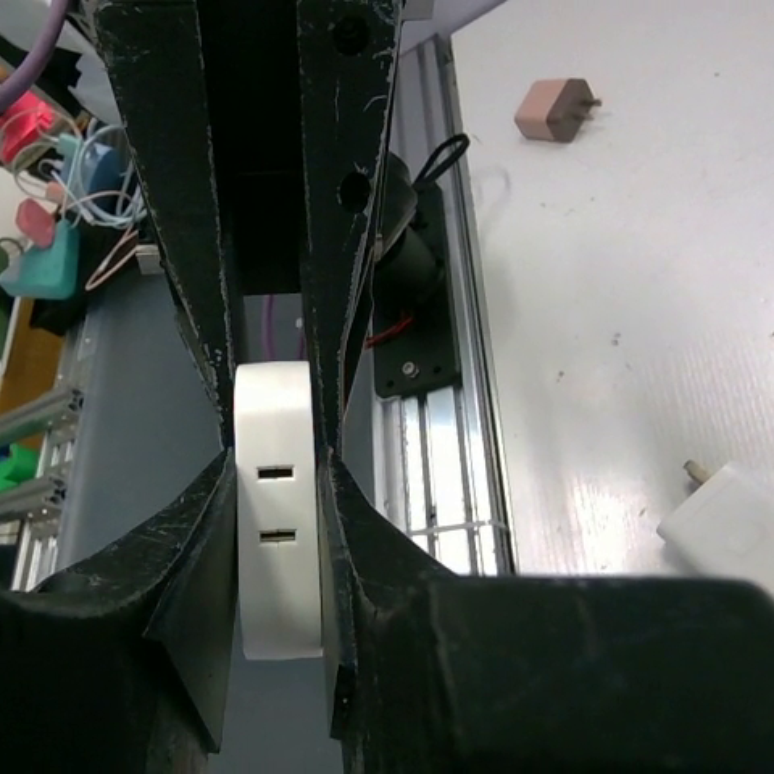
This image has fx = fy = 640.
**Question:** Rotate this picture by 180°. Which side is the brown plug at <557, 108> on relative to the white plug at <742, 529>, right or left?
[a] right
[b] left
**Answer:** a

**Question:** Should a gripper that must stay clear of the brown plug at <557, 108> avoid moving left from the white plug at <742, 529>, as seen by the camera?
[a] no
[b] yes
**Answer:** b

